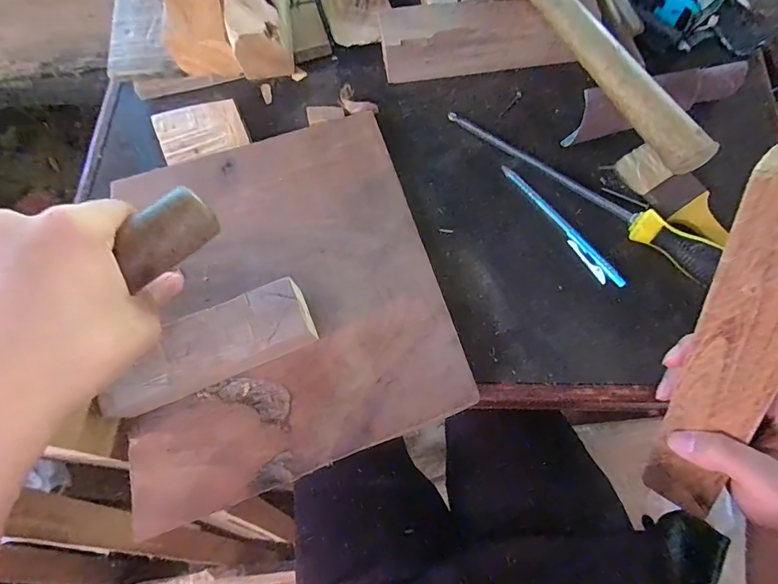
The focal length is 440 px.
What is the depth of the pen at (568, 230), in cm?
36.3
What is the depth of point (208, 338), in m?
0.274
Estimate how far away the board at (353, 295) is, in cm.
32.2
